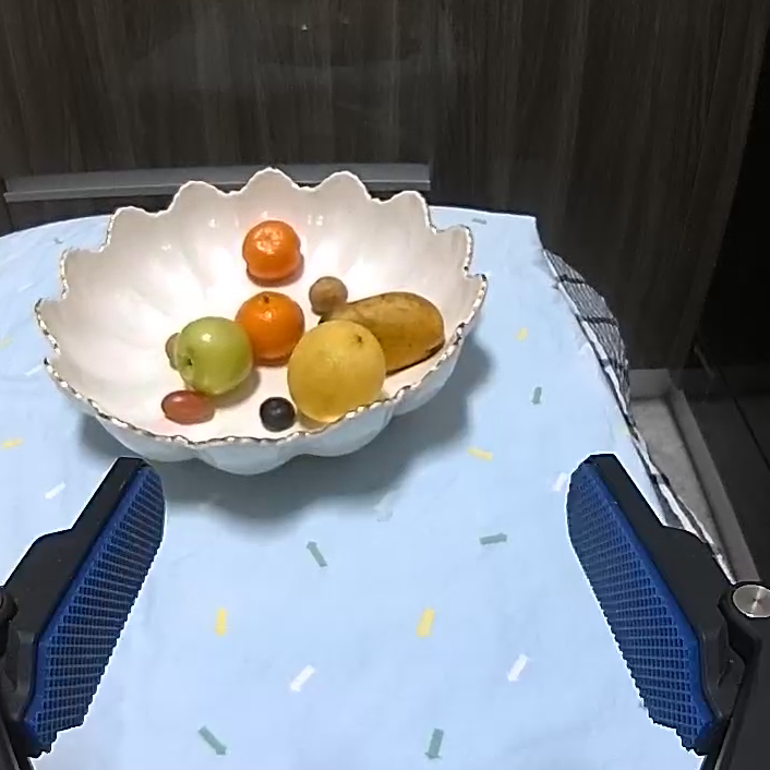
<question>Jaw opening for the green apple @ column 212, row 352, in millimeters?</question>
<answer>about 47 millimeters</answer>
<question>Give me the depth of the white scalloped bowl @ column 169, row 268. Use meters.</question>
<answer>about 0.500 meters</answer>
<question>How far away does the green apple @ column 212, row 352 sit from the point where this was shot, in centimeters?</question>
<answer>about 38.9 centimeters</answer>
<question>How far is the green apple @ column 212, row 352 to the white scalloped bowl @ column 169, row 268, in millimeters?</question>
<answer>about 137 millimeters</answer>
